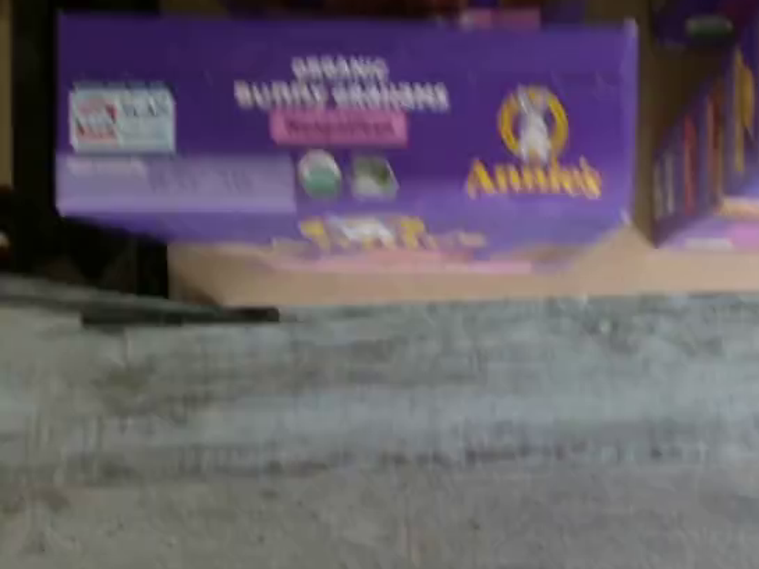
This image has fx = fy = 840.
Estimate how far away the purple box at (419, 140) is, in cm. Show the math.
True size ≈ 13.5 cm
Edges: (59, 137), (634, 143)
Size in pixels = √((634 - 59)² + (143 - 137)²) = 575 px
Distance from the camera = focal length · true size / size in pixels = 840 · 13.5 / 575 = 19.7 cm
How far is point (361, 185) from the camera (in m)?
0.20
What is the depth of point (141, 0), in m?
0.38
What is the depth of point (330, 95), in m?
0.20
